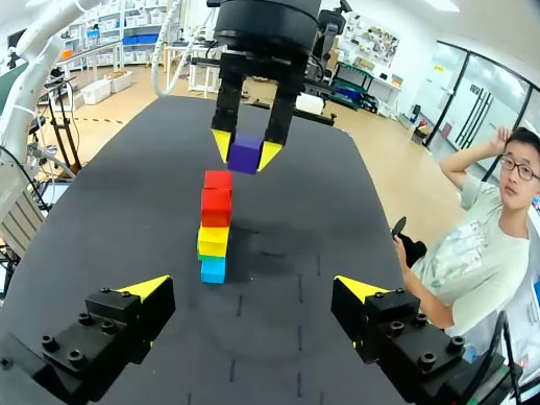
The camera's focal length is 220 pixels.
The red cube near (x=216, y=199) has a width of 2.9 centimeters.
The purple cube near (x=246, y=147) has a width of 3.2 centimeters.
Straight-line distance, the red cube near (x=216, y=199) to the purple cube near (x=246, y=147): 6.2 centimeters.
